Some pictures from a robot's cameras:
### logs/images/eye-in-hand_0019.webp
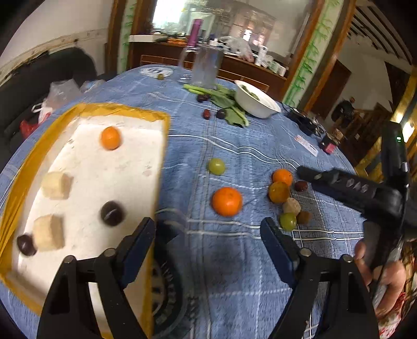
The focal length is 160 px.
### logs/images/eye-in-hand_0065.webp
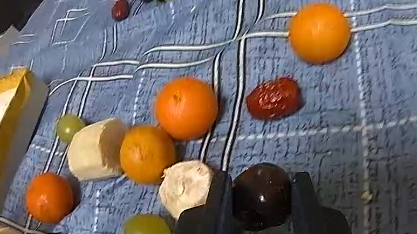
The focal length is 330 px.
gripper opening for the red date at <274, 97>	0.021 m
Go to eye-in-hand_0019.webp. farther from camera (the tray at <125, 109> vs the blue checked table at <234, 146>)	The blue checked table
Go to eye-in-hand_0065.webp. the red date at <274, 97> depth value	0.168 m
